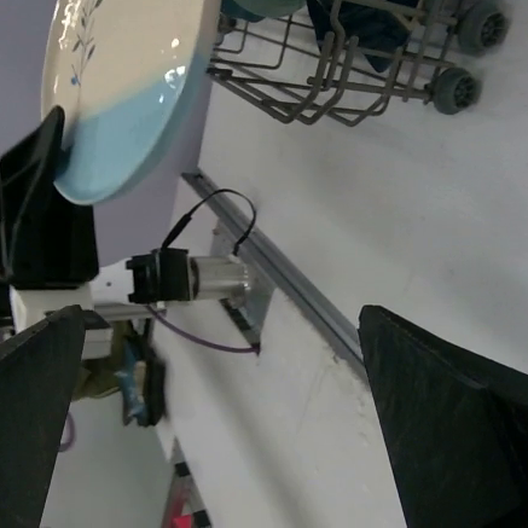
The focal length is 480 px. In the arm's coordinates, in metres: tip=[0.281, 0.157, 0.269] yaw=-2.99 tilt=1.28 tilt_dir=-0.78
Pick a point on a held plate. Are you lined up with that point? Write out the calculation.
Held plate: pixel (131, 58)
Spot straight below the gripper: right of the picture
Offset right in the picture ≈ -0.123 m
Offset up in the picture ≈ 0.130 m
Picture right, in the arm's axes = (cos(yaw), sin(yaw)) = (cos(-2.99), sin(-2.99)) = (-0.989, -0.151)
Picture up, in the arm's axes = (-sin(yaw), cos(yaw)) = (0.151, -0.989)
Move = offset right × picture right + offset up × picture up = -0.123 × (-0.989, -0.151) + 0.130 × (0.151, -0.989) = (0.141, -0.110) m
Goal = tip + move = (0.281, 0.157) + (0.141, -0.110) = (0.422, 0.047) m
Length of the move = √(0.141² + (-0.110)²) = 0.179 m
Lined up (within 0.02 m)? 0.179 ≥ 0.02, so no
